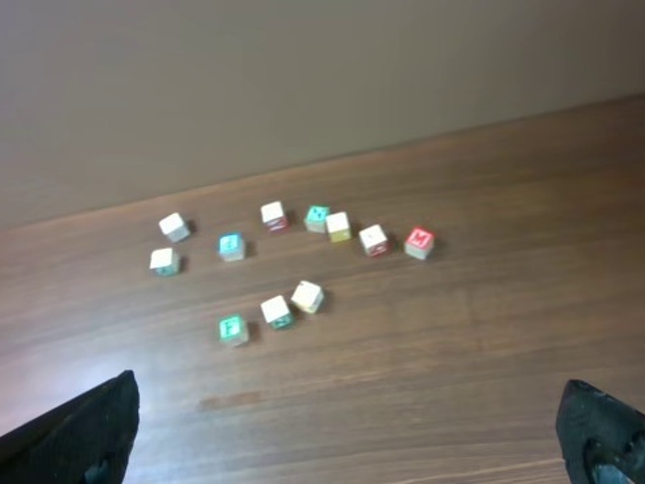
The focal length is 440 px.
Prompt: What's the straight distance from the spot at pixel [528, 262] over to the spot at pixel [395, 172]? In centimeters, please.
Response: 25.4 centimetres.

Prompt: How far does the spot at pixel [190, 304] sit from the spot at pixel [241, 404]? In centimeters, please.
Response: 17.5 centimetres.

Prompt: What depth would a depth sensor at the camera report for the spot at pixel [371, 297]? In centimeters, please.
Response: 60.7 centimetres.

